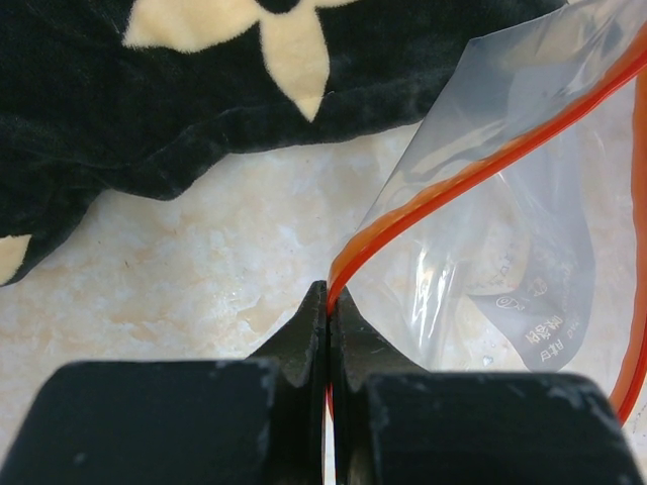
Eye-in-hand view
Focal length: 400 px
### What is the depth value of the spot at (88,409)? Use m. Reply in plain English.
Relative to the camera, the spot at (88,409) sits at a depth of 0.032m.

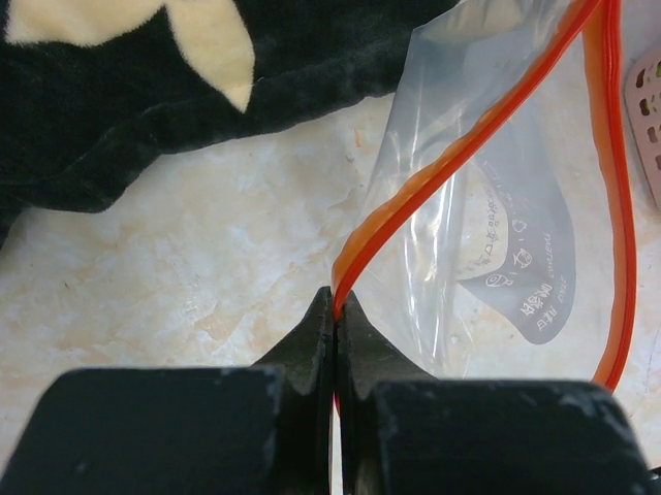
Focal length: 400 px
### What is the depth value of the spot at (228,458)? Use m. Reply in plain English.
Relative to the camera, the spot at (228,458) sits at a depth of 0.030m.

